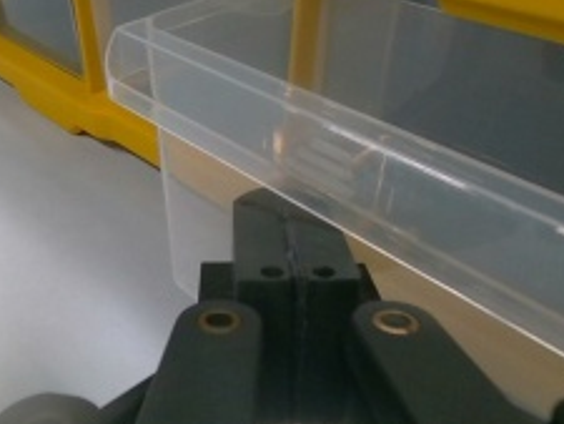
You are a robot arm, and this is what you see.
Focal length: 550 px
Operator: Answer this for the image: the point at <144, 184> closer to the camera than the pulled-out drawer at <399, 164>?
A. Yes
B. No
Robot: B
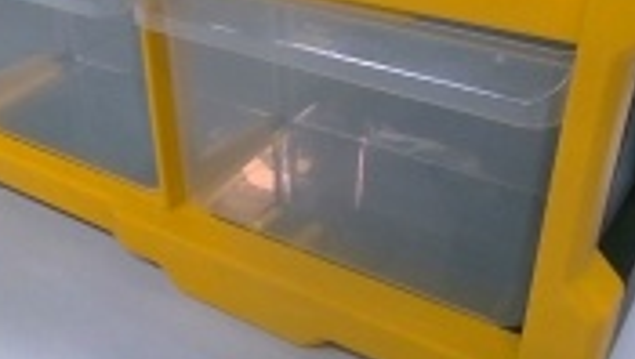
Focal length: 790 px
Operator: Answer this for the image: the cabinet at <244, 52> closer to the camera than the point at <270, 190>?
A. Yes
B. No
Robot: A
